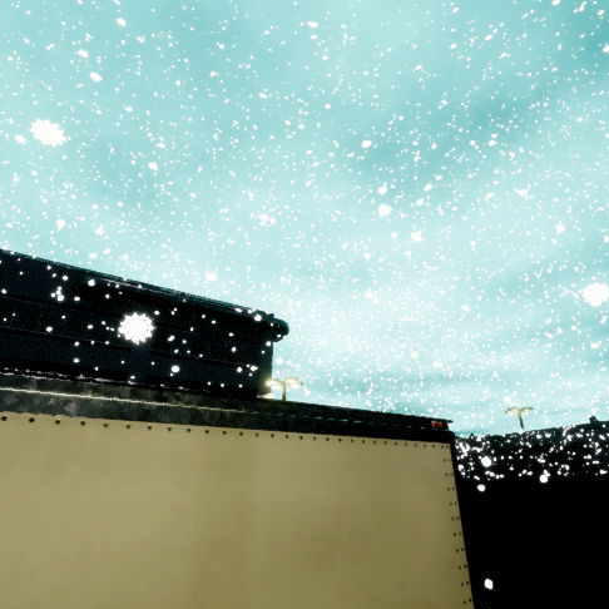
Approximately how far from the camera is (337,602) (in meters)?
2.65

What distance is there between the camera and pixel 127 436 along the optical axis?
7.71 ft

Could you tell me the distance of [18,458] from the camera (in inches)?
80.8

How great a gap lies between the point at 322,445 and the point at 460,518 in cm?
157

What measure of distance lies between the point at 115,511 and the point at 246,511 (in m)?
0.78

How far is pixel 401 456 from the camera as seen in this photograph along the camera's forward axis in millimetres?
3408

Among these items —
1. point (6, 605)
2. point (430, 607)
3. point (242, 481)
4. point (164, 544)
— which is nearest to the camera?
point (6, 605)

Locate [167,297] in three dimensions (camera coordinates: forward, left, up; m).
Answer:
(23.91, 8.13, 0.32)

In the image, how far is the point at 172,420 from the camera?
8.22ft

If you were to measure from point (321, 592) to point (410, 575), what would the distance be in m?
0.83

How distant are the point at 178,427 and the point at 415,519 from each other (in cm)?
210

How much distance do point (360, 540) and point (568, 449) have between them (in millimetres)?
54997

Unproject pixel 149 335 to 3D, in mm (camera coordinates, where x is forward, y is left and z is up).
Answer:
(2229, 856, -178)

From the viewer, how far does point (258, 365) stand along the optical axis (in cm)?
2698

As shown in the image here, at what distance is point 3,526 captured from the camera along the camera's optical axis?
6.32 feet

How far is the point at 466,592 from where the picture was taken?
128 inches

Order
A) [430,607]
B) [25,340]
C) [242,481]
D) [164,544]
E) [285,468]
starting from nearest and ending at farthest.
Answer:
[164,544], [242,481], [285,468], [430,607], [25,340]

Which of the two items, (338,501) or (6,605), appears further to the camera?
(338,501)

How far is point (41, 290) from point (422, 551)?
24.0 metres

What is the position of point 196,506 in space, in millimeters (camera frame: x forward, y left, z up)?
(2405, 654, -1229)

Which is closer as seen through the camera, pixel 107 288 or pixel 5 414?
pixel 5 414

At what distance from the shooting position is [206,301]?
26721 millimetres

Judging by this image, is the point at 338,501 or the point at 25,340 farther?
the point at 25,340
